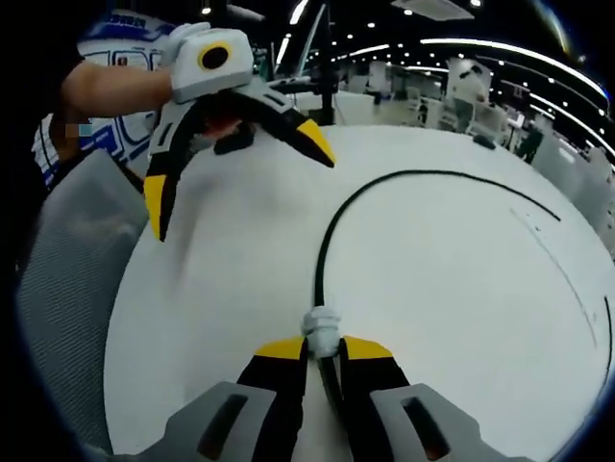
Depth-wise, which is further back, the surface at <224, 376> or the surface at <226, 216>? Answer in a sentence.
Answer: The farther one is the surface at <226, 216>.
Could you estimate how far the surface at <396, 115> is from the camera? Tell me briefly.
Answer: Around 3.876 m.
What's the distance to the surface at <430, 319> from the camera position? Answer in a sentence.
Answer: The depth is 0.127 m.
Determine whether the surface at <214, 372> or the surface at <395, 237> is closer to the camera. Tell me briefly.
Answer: Looks like the surface at <214, 372>.
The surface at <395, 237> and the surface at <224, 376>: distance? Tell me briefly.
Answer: Looks like 0.193 m.
